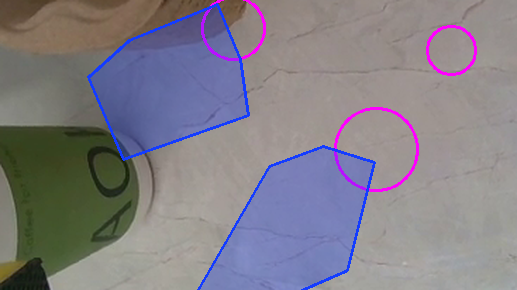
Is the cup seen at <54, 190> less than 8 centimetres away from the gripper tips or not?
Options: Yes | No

No

